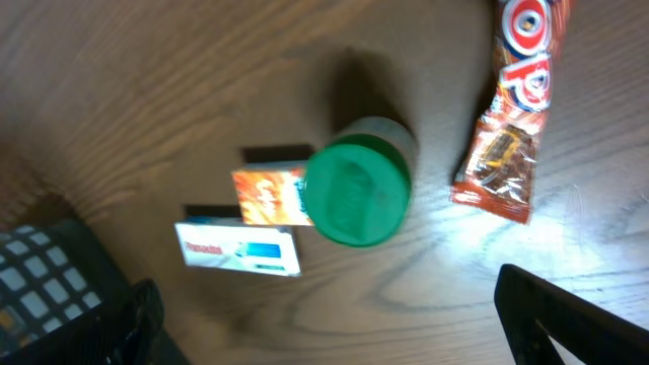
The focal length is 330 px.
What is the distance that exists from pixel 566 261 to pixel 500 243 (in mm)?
46

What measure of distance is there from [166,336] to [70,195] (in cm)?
22.4

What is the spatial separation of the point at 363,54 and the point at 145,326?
0.215m

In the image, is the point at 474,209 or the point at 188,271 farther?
the point at 188,271

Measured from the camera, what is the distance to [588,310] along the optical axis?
0.221 ft

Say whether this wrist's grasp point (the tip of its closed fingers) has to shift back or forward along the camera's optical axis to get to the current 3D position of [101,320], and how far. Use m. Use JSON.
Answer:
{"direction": "back", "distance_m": 0.025}

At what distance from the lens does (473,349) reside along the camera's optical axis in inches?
11.72

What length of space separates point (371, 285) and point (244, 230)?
0.425ft

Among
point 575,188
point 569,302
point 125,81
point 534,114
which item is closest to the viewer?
point 569,302

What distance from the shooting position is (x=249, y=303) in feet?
1.226

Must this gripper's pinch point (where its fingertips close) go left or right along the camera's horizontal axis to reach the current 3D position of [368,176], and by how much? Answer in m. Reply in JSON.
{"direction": "right", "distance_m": 0.026}

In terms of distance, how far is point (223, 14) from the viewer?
26.2cm

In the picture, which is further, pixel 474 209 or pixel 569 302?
pixel 474 209

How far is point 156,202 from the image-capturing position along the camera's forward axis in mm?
365

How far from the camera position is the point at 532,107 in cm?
19.7

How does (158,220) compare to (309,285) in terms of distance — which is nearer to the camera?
(309,285)

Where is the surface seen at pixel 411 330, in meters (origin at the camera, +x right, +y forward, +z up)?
(0.086, 0.313, -0.142)

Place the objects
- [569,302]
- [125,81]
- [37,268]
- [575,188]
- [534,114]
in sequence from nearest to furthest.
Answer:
1. [569,302]
2. [534,114]
3. [575,188]
4. [125,81]
5. [37,268]

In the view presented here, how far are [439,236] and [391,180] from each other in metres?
0.118

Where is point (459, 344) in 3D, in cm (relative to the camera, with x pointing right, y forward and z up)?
(12.7, 30.0, -15.0)

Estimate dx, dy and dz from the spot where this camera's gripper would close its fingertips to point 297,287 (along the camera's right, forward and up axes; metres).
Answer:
(-0.025, 0.247, -0.076)

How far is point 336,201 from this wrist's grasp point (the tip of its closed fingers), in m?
0.102

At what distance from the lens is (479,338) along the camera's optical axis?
0.291 metres

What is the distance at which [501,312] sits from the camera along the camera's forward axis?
0.091m

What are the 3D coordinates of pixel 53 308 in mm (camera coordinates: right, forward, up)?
(-282, 342, -134)

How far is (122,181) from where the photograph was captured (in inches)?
14.61

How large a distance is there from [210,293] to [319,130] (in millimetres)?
249
